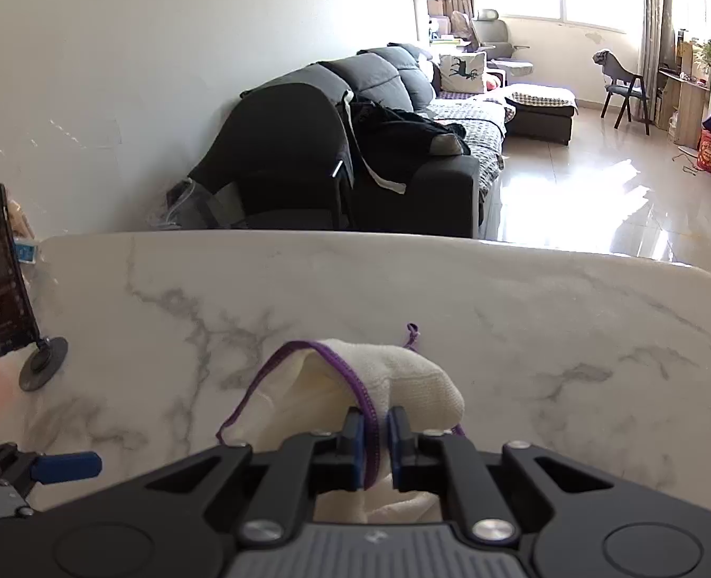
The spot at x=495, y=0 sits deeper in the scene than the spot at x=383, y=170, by 226.3 centimetres.
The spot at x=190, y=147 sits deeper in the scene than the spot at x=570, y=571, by 105.4 centimetres.
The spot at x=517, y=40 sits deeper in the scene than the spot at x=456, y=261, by 312.3 centimetres.
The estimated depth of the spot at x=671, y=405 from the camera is 19.9 centimetres.
